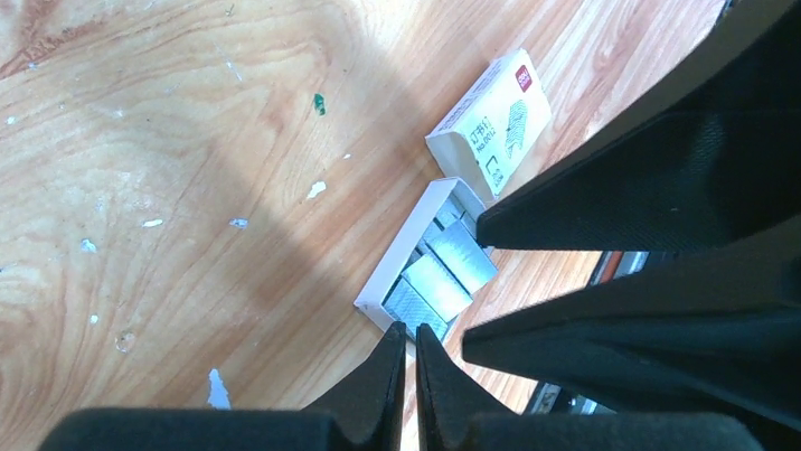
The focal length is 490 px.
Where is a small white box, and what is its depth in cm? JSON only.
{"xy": [483, 138], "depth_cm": 16.9}
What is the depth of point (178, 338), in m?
0.12
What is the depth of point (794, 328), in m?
0.09
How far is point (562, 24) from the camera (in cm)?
23.4
